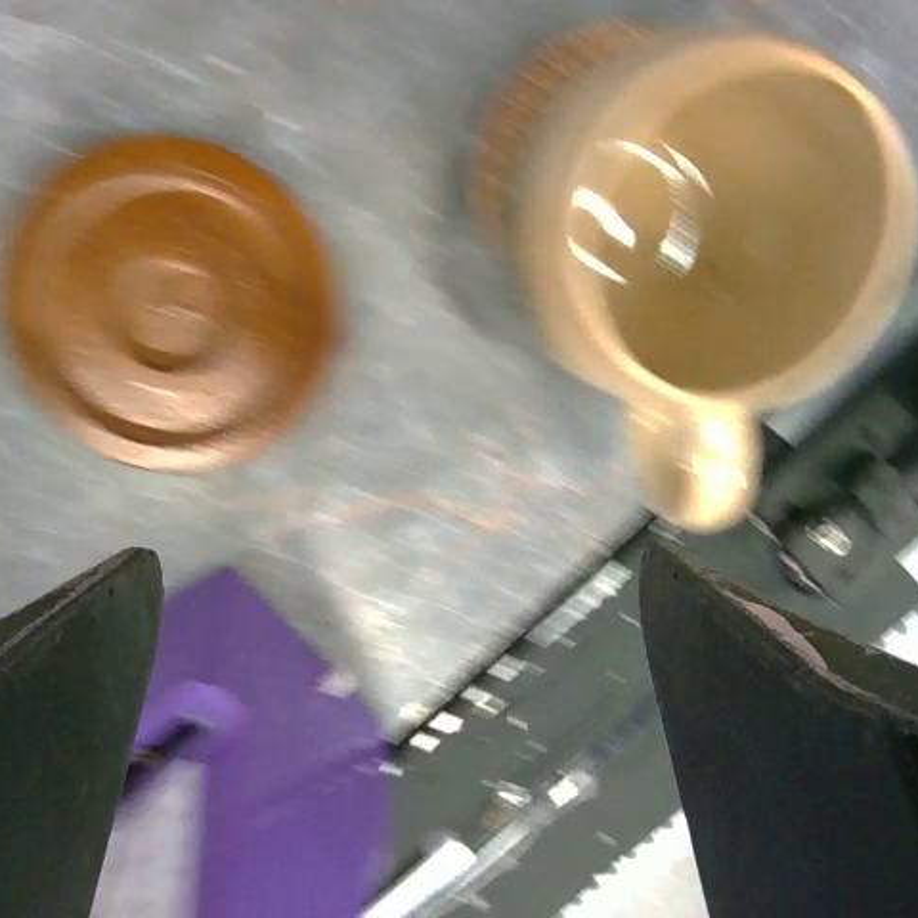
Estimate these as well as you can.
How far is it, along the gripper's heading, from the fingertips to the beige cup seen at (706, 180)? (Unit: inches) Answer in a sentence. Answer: Only counting the approach direction, the beige cup seen at (706, 180) is forward of the fingertip plane by 6.3 in.
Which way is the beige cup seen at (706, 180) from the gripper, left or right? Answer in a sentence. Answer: To line up with the beige cup seen at (706, 180), the gripper must shift right.
